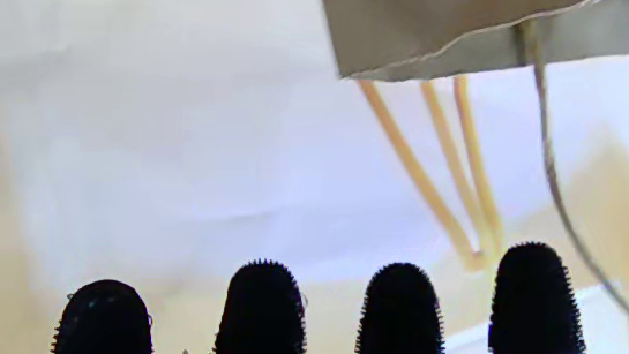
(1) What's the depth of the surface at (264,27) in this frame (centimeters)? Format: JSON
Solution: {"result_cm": 44.1}
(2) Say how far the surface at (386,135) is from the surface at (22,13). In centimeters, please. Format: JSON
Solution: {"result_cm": 23.6}
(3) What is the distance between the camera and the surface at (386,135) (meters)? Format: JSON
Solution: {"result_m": 0.448}
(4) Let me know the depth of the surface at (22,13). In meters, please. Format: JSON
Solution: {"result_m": 0.408}
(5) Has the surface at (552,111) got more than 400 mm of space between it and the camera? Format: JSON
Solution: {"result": true}
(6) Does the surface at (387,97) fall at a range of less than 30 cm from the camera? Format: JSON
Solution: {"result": false}
